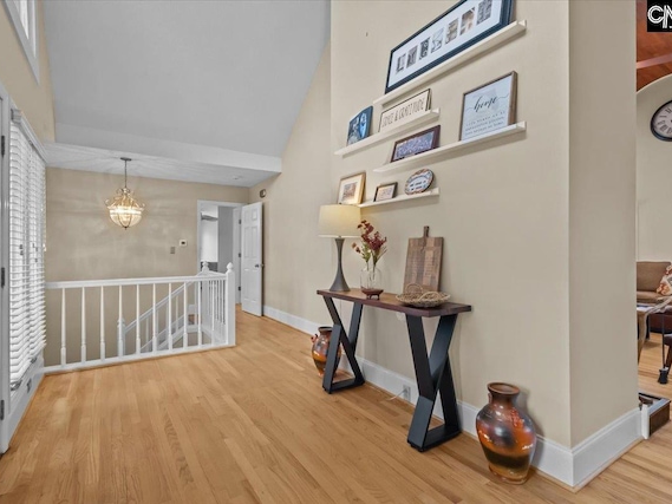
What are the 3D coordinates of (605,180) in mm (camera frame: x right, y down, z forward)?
(1477, -396, 1984)

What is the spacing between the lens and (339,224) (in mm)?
2927

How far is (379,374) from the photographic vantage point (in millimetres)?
2959

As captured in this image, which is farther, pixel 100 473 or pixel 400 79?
pixel 400 79

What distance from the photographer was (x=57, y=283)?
337 centimetres

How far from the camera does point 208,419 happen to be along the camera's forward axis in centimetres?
241

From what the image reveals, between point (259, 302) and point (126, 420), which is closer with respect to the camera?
point (126, 420)

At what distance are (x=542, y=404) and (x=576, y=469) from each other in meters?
0.31

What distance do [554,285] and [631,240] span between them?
0.80 m

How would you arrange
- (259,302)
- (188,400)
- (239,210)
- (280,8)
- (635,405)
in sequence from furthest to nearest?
1. (239,210)
2. (259,302)
3. (280,8)
4. (188,400)
5. (635,405)

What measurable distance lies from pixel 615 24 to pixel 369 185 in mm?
1807

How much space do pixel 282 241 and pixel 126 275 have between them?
276 cm

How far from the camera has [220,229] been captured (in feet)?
29.9

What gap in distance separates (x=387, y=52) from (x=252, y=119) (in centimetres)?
270

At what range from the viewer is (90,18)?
11.8ft

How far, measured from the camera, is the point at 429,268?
2.47 metres

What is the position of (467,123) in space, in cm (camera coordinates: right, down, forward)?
(82, -80, 224)

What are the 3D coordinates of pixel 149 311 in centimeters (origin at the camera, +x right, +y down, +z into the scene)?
(-308, 97, 580)

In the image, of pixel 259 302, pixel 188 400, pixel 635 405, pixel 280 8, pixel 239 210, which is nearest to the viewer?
pixel 635 405

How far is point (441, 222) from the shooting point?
2446 millimetres

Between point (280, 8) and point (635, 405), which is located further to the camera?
point (280, 8)

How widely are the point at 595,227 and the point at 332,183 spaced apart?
2.22 meters

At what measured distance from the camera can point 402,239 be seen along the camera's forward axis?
2766 mm
